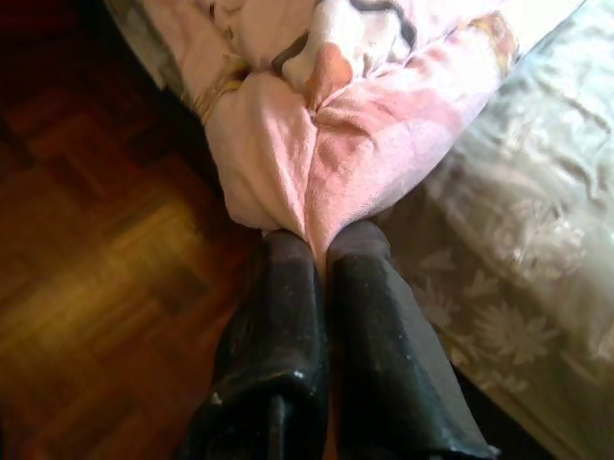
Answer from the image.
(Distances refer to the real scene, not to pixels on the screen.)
Going straight from the spot at (81, 111) to the spot at (159, 207) covers 0.267 m.
In this image, the depth of the spot at (177, 256) is roughly 0.777 m.
The spot at (320, 236) appears at a camera distance of 0.079 m.
By my estimate, the spot at (452, 341) is 0.544 m from the camera.
The segment joining the spot at (452, 341) and the spot at (205, 322) has a length of 0.457 m.
The estimated depth of the spot at (531, 239) from the camera is 0.399 m.
The z-distance from the camera to the spot at (81, 111) is 0.811 m.
The distance from the camera to the spot at (205, 322) comes out to 0.757 m.
